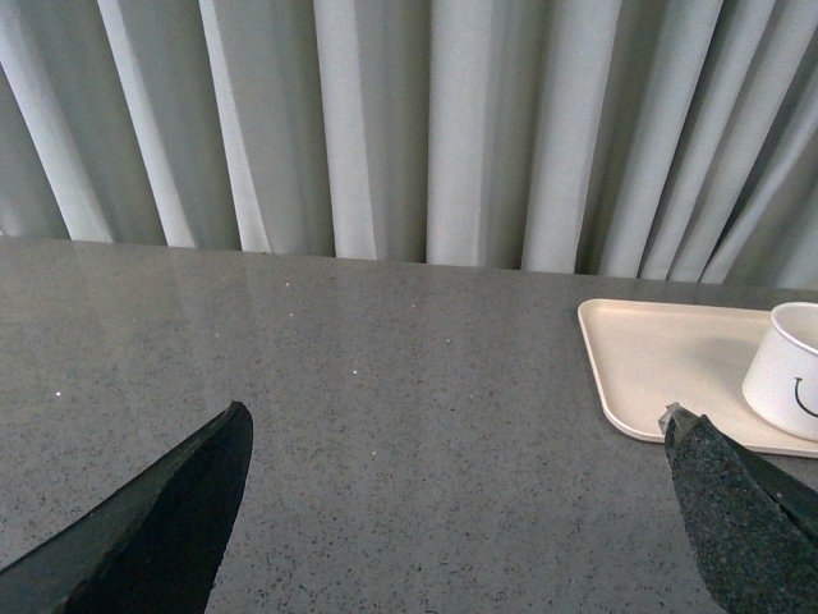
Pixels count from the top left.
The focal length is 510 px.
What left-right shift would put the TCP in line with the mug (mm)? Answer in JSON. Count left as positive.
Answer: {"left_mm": -294}
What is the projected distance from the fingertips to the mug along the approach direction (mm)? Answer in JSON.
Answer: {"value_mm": 247}
